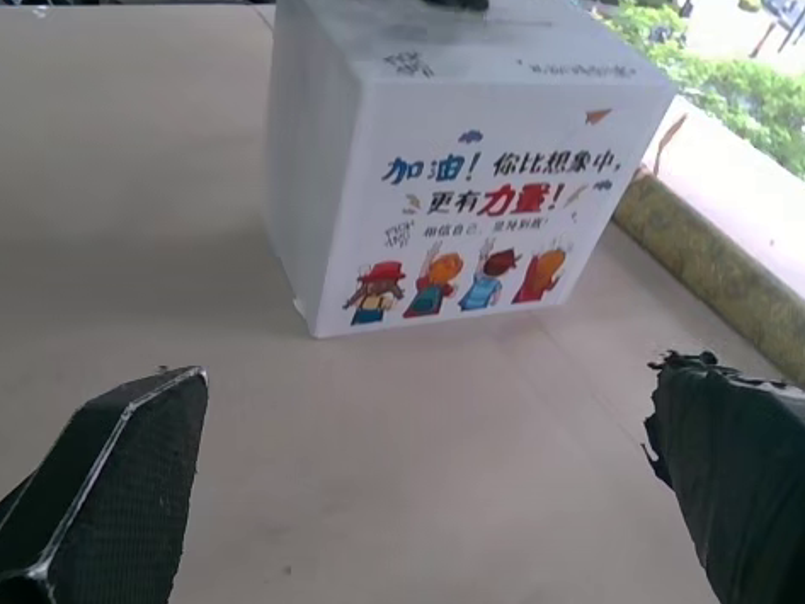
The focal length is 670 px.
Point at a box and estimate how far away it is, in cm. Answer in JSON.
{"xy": [458, 184], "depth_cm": 29.5}
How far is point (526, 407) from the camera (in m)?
0.355
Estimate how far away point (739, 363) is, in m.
0.407
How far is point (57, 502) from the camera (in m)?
0.064
